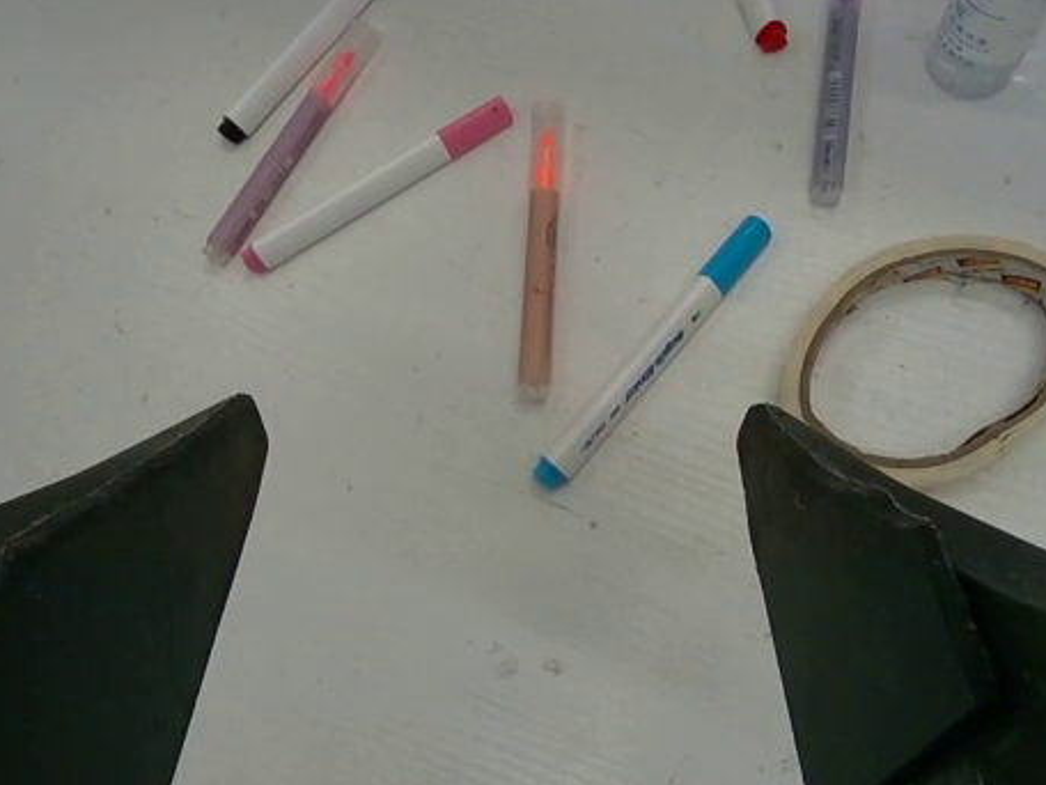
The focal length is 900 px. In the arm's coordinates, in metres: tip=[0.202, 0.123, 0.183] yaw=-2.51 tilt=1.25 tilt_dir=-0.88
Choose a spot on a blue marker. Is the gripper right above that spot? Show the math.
Blue marker: at (748, 242)
Spot straight below the gripper: (609, 544)
Gap right in the image ≈ 0.054 m
Gap up in the image ≈ 0.104 m
Image right, in the arm's axes = (cos(yaw), sin(yaw)) = (cos(-2.51), sin(-2.51)) = (-0.807, -0.590)
Image up, in the arm's axes = (-sin(yaw), cos(yaw)) = (0.590, -0.807)
Move = gap right × image right + gap up × image up = 0.054 × (-0.807, -0.590) + 0.104 × (0.590, -0.807) = (0.018, -0.116) m
Target = tip + move = (0.202, 0.123) + (0.018, -0.116) = (0.220, 0.007) m
Length of the move = √(0.018² + (-0.116)²) = 0.117 m
Lined up (within 0.02 m)? 0.117 ≥ 0.02, so no
